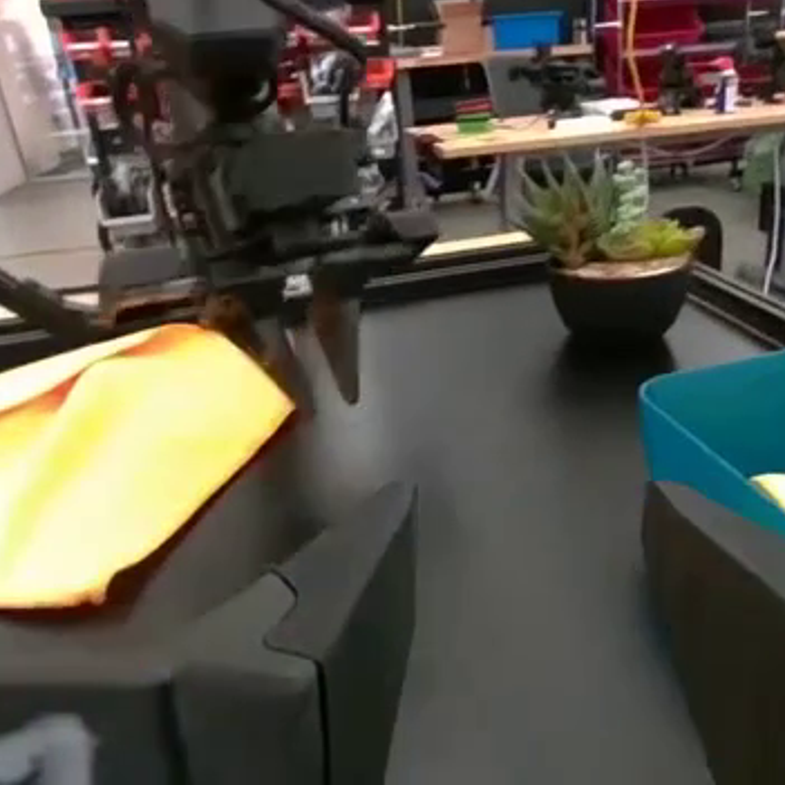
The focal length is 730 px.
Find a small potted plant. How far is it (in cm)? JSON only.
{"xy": [622, 251], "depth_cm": 47.7}
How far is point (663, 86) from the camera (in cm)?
235.9
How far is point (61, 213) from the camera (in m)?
4.386
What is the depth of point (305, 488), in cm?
37.5
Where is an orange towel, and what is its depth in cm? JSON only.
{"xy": [12, 486], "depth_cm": 36.2}
